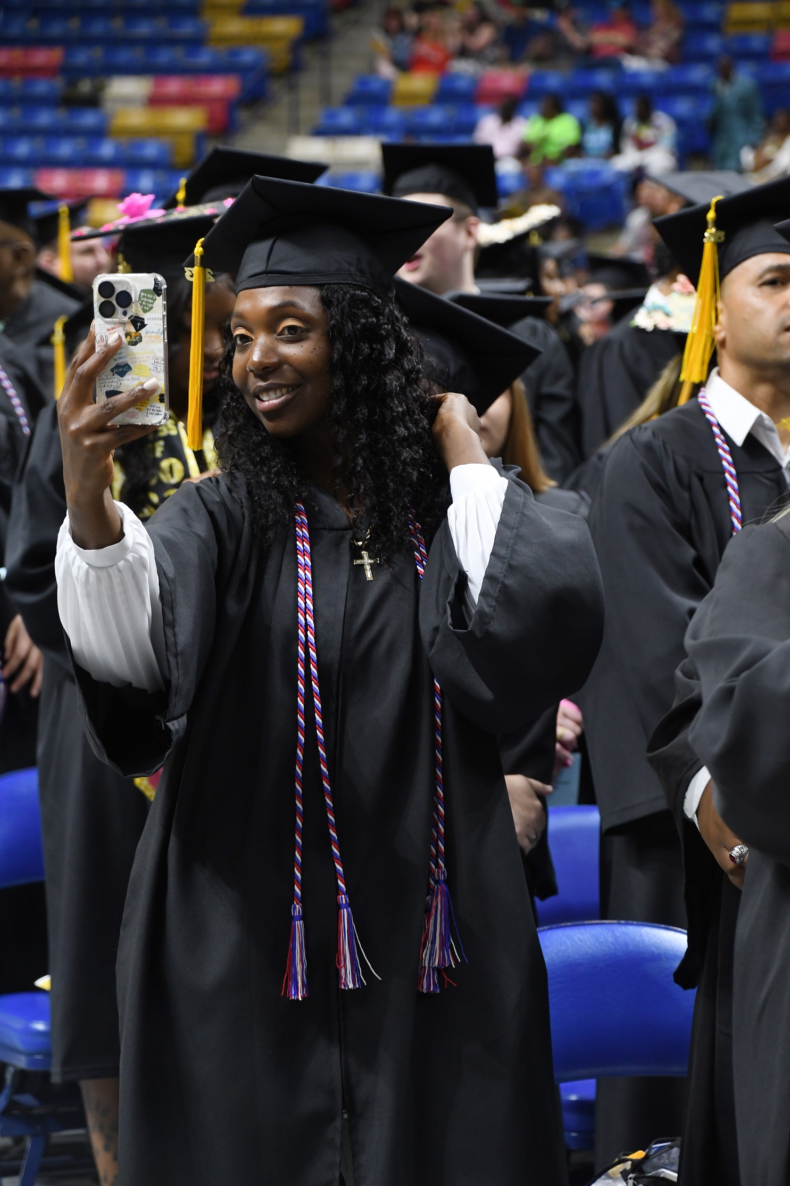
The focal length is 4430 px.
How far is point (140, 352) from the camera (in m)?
4.454
